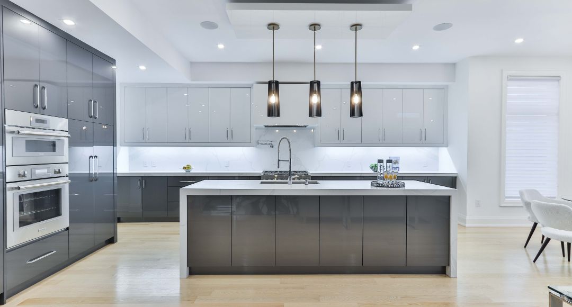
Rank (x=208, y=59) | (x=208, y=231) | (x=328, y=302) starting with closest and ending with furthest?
(x=328, y=302)
(x=208, y=231)
(x=208, y=59)

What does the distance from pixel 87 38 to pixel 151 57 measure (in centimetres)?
78

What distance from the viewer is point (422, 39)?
4.18 metres

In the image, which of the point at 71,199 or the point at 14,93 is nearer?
the point at 14,93

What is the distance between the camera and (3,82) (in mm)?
2406

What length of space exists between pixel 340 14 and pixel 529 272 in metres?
3.10

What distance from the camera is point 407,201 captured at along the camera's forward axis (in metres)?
3.00

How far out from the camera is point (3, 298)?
7.98ft

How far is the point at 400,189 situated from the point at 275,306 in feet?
4.94

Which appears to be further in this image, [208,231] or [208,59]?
[208,59]

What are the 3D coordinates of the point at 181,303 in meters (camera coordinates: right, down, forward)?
(-0.82, 1.17, 2.46)

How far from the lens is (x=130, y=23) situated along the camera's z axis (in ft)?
10.1

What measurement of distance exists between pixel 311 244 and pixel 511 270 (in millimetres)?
2025

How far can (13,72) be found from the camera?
250 cm

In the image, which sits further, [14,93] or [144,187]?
[144,187]

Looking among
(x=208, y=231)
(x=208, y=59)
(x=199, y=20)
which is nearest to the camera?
(x=208, y=231)

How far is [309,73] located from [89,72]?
10.6 ft

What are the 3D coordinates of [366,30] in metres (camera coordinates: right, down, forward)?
(0.85, -1.30, 3.34)

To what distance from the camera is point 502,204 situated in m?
5.00

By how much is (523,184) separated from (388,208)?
11.3ft

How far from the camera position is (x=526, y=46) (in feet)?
14.7

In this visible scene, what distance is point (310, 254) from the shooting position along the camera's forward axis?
3012mm

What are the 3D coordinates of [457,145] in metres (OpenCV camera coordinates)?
(2.91, -0.14, 5.31)
